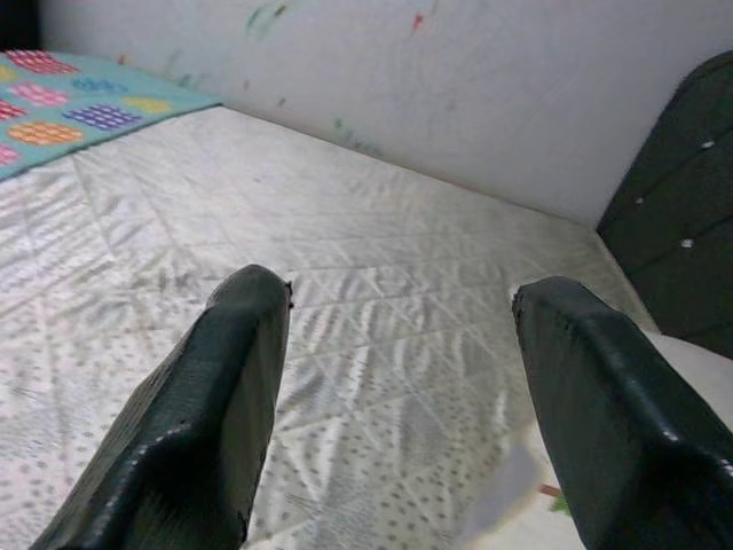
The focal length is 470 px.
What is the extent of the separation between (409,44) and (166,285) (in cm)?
96.2

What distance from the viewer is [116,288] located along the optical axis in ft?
2.03

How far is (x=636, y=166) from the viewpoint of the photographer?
1.24m

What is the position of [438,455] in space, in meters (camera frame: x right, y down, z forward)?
(0.081, 0.211, 0.537)

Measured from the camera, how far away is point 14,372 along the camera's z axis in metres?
0.47

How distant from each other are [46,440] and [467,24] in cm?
124.8

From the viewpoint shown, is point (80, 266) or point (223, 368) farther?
point (80, 266)

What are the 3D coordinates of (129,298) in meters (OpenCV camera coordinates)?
(-0.314, 0.034, 0.610)

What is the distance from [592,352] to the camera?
0.07 metres

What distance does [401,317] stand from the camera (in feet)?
2.44

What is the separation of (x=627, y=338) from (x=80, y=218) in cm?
83.1

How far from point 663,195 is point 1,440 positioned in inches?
49.80

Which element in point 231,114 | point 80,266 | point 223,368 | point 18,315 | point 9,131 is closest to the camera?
point 223,368

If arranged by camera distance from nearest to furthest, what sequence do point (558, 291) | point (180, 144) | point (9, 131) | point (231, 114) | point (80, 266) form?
point (558, 291), point (80, 266), point (9, 131), point (180, 144), point (231, 114)

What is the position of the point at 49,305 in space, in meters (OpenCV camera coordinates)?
(-0.389, 0.040, 0.564)

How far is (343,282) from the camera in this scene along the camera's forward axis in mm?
779

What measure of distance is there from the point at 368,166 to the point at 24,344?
0.95 meters

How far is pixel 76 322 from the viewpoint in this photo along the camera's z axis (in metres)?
0.55

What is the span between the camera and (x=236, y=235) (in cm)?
81.1

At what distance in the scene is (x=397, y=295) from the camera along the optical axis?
79.3cm

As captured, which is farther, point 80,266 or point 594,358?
point 80,266

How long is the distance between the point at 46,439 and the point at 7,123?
0.79 m

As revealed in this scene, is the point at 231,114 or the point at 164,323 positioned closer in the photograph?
the point at 164,323
